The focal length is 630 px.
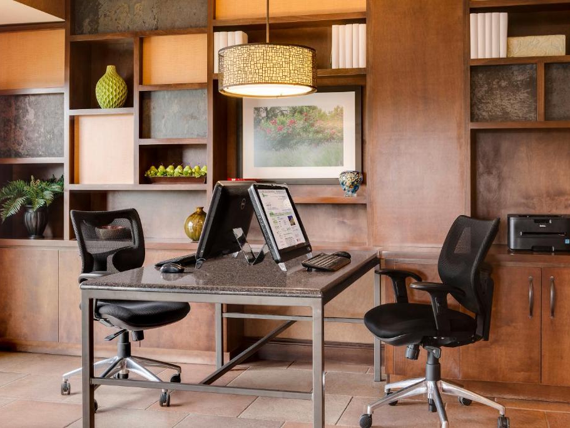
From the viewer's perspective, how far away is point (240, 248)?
3.15 meters

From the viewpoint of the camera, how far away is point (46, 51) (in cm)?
481

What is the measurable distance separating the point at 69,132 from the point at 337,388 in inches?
106

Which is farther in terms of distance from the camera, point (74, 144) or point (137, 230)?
point (74, 144)

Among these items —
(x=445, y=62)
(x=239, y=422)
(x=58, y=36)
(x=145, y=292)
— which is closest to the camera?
(x=145, y=292)

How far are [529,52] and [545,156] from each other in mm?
724

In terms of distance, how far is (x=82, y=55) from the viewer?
492 centimetres

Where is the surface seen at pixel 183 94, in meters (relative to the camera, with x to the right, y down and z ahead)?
(-0.74, -0.87, 4.61)

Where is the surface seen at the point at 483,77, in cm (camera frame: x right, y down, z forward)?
(126, -87, 405)

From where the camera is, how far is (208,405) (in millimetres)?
3676

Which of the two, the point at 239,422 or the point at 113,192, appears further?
the point at 113,192

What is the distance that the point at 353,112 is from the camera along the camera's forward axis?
15.1 feet

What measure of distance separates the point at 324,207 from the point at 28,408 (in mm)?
2360

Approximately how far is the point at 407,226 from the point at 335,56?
4.13 ft

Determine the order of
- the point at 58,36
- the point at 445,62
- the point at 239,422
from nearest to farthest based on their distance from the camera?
the point at 239,422
the point at 445,62
the point at 58,36

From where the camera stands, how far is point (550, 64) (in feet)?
13.0

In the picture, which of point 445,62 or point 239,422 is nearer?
point 239,422

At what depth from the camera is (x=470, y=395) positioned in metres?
3.42

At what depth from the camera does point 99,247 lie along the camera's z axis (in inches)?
147

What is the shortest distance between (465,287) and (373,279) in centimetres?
104

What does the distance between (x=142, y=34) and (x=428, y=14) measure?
6.62 feet

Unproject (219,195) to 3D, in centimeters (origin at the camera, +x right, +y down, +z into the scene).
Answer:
(-29, -8, 287)

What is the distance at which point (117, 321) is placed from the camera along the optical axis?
352 centimetres
